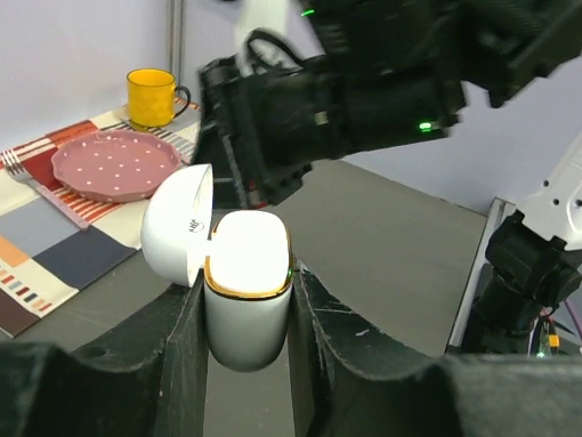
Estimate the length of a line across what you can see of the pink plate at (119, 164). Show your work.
True size ≈ 19.4 cm
Opposite edges: (54, 166), (179, 166)
Size in the image = 179 - 54 = 125 px
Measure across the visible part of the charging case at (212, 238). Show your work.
True size ≈ 5.3 cm
Opposite edges: (169, 178), (283, 338)
Size in the image = √((283 - 169)² + (338 - 178)²) = 196 px
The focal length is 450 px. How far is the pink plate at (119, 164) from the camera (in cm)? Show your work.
Distance = focal length · true size / size in the image = 450 · 19.4 / 125 = 69.8 cm
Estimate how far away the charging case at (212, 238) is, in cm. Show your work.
Distance = focal length · true size / size in the image = 450 · 5.3 / 196 = 12.2 cm
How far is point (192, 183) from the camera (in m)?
0.125
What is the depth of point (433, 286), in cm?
59.3
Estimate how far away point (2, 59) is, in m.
0.696
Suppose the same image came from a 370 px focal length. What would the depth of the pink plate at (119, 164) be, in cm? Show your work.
Distance = focal length · true size / size in the image = 370 · 19.4 / 125 = 57.4 cm
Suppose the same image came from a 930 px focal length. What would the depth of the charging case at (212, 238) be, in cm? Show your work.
Distance = focal length · true size / size in the image = 930 · 5.3 / 196 = 25.1 cm
